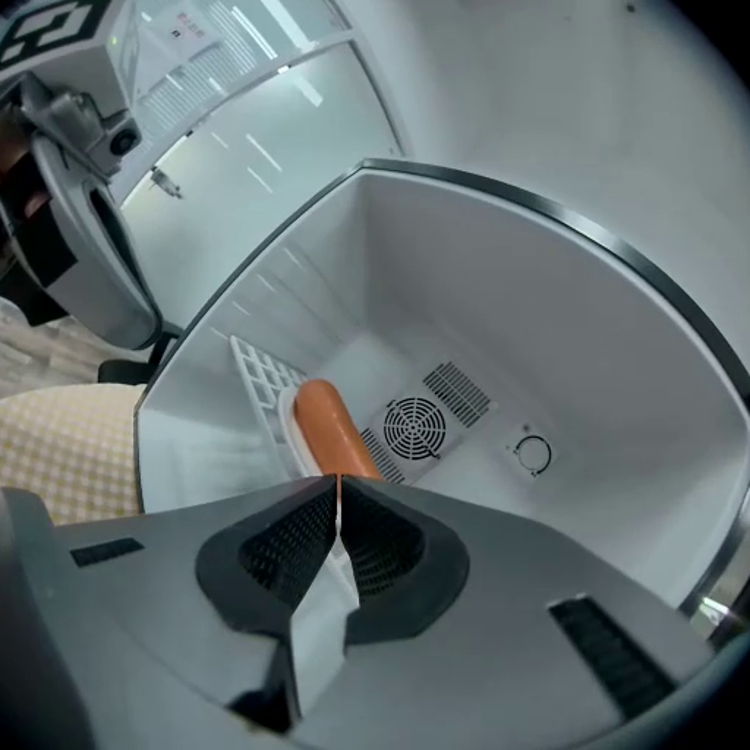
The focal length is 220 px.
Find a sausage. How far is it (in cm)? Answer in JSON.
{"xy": [327, 425], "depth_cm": 18.6}
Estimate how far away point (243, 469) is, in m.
0.321
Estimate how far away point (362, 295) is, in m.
0.308
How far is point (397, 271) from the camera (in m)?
0.294
